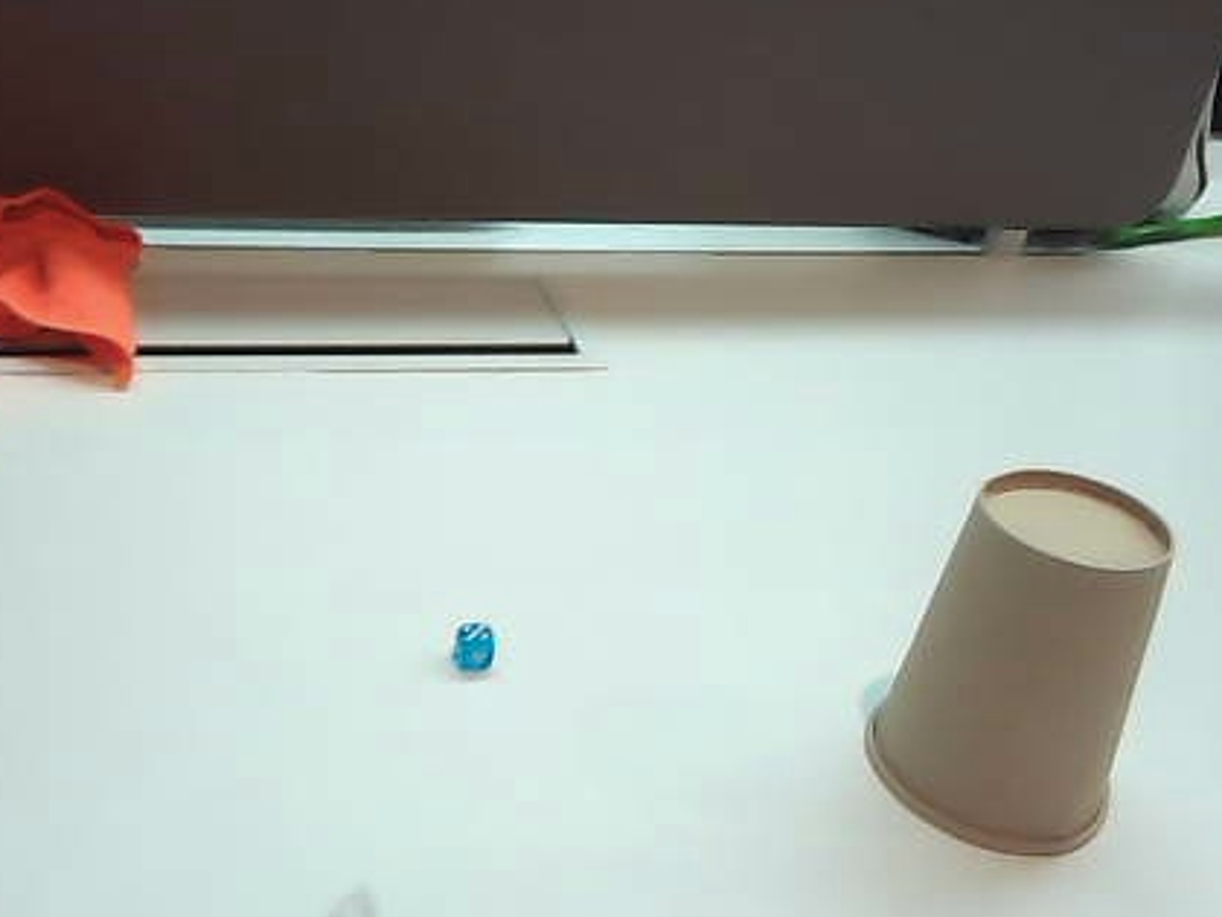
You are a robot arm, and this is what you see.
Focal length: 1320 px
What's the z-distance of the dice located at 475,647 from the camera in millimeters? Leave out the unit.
434

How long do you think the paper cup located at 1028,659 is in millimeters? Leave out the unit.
112

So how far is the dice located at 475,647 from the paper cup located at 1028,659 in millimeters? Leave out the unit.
168

